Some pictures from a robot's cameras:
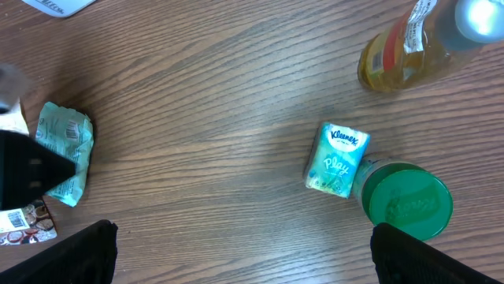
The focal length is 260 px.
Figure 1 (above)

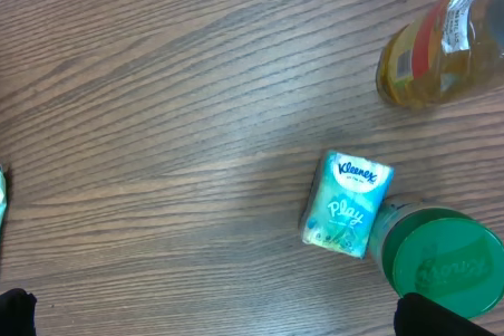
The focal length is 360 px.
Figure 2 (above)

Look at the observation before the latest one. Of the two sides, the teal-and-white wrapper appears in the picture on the left.
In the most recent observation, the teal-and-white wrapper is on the right.
